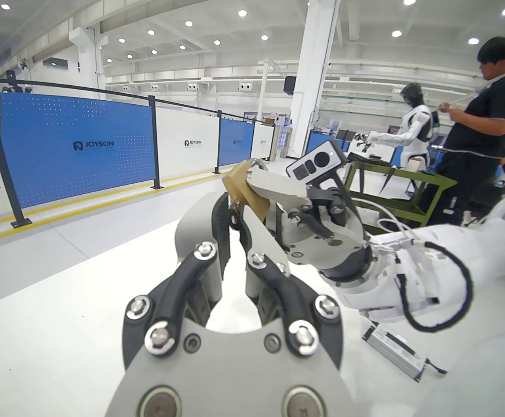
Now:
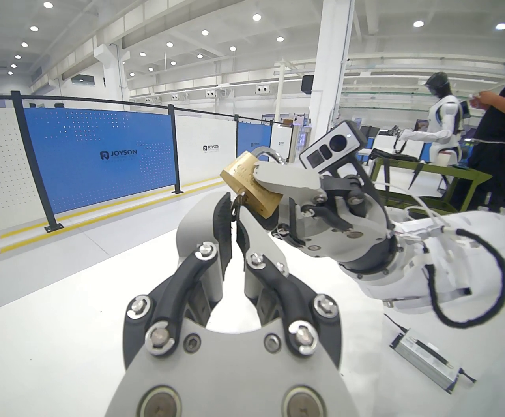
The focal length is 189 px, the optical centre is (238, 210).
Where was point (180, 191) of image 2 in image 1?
[160, 186]
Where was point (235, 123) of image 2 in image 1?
[218, 119]
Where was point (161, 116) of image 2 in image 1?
[140, 107]
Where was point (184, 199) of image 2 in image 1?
[164, 195]
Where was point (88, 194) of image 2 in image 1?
[59, 187]
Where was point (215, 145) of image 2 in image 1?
[197, 141]
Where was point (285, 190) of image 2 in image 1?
moved
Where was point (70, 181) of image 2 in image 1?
[40, 173]
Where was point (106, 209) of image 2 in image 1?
[79, 203]
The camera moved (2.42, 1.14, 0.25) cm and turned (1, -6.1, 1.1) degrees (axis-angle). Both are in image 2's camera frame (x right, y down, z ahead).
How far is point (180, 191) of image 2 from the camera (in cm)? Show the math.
In image 1: (160, 186)
Lens distortion: small
With the camera's turn undone = (160, 186) rotated by (-1, 6.1, -1.1) degrees = (182, 191)
Disparity in x = 182 - 180 = 2 px, too small to triangulate
Depth by eye ≈ 279.7 cm
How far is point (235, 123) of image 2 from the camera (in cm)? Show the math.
In image 1: (218, 119)
Lens distortion: small
With the camera's turn undone = (218, 119) rotated by (-1, 6.1, -1.1) degrees = (237, 124)
Disparity in x = 237 - 235 = 2 px, too small to triangulate
Depth by eye ≈ 358.2 cm
